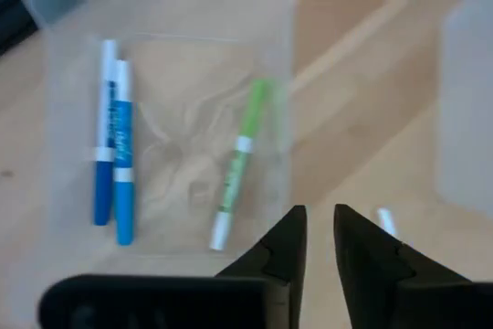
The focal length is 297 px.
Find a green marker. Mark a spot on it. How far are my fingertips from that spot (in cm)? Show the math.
Where the fingertips would meet: pixel (312, 218), depth ≈ 11.0 cm
Green marker: pixel (238, 165), depth ≈ 22.9 cm
Ahead = object depth − fingertip depth = 22.9 − 11.0 = 11.9 cm
Right of the fingertips ≈ -4.6 cm
Down from the fingertips ≈ -2.1 cm
Total distance = √(ahead² + right² + down²) = √(11.9² + (-4.6)² + (-2.1)²) = 12.9 cm
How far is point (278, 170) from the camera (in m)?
0.247
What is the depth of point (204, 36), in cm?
23.9
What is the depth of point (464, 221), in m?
0.274
